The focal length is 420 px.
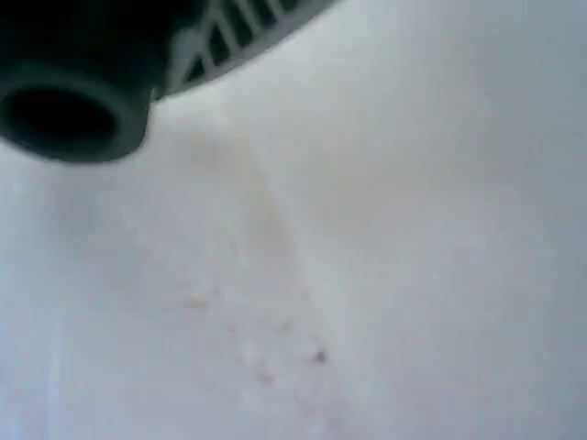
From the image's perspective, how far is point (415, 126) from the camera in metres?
0.147

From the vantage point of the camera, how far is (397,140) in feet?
0.491

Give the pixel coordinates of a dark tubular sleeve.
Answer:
(74,114)

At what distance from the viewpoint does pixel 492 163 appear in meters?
0.148

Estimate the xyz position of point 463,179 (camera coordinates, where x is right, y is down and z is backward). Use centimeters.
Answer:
(6.3, -1.2, -15.1)

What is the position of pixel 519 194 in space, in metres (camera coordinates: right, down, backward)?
(0.083, -0.007, -0.151)

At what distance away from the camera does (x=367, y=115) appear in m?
0.148

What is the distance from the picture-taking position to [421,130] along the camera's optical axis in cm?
14.8

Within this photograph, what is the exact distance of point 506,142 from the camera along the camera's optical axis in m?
0.145

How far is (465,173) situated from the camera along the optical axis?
0.150 m

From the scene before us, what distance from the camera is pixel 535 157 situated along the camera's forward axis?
0.146m
